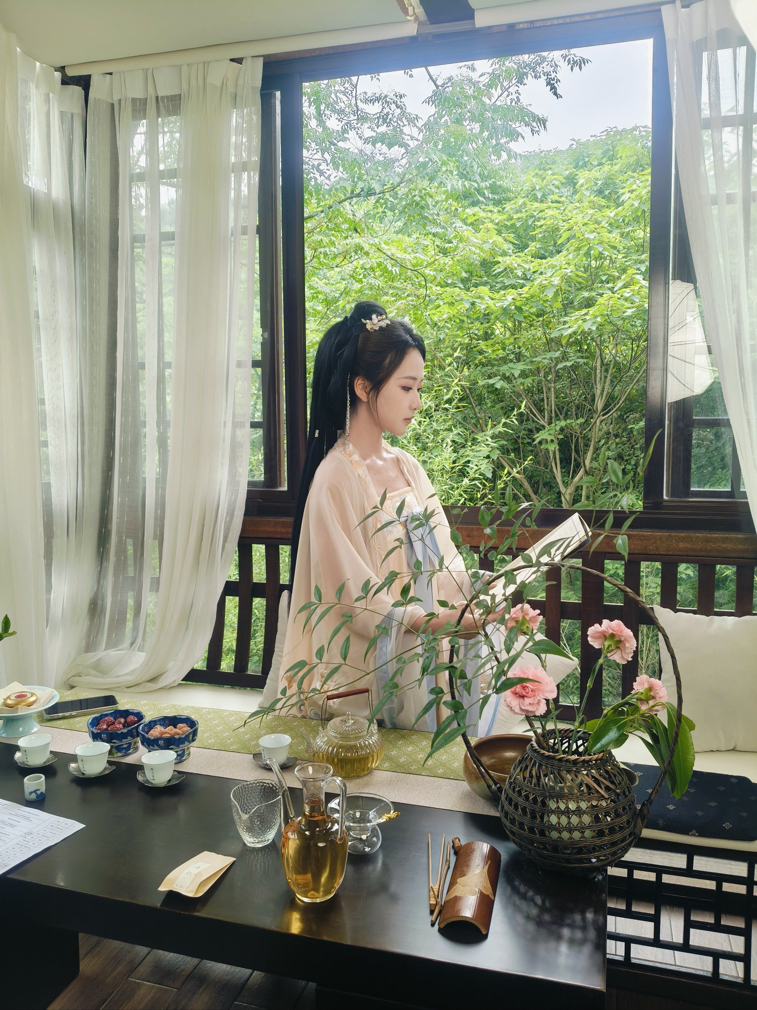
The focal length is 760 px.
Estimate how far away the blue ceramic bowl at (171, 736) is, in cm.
142.8
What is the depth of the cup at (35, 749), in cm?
138.4
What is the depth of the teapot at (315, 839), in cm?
99.7
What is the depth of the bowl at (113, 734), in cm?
145.5
